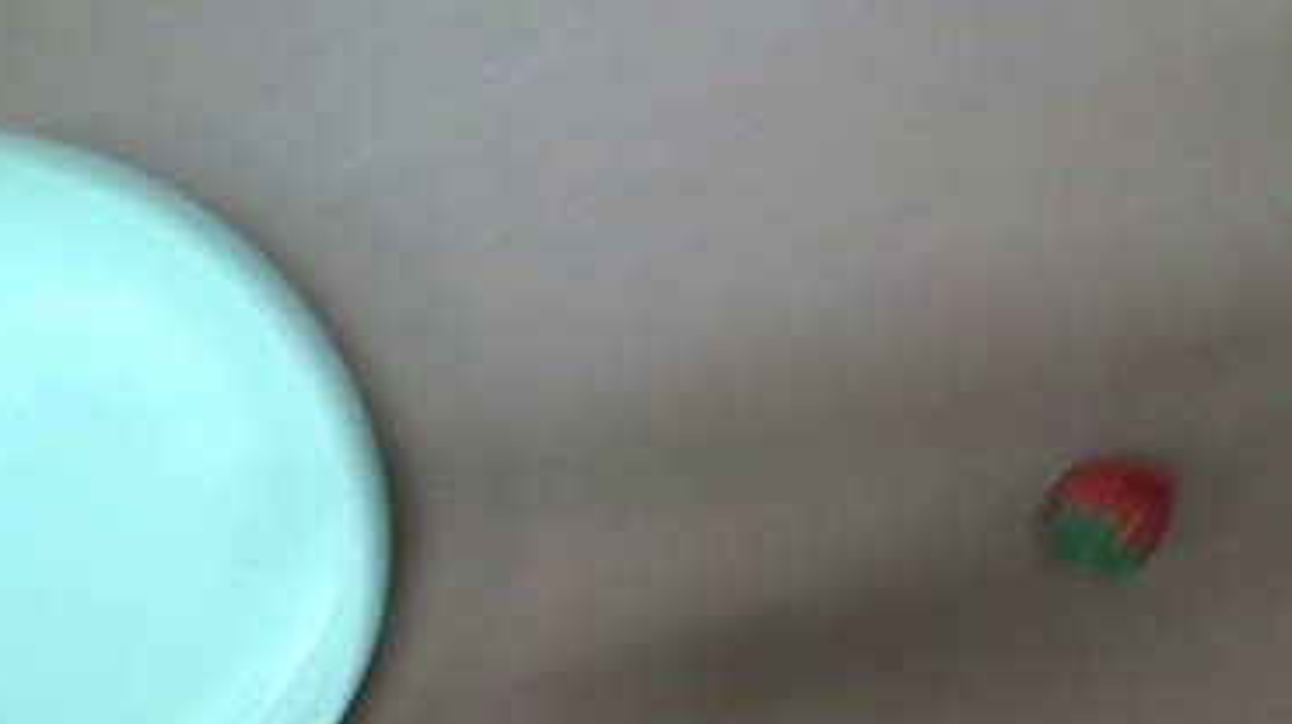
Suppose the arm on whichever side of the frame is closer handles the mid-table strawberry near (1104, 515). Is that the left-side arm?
no
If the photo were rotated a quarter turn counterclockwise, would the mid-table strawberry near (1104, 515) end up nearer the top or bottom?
top
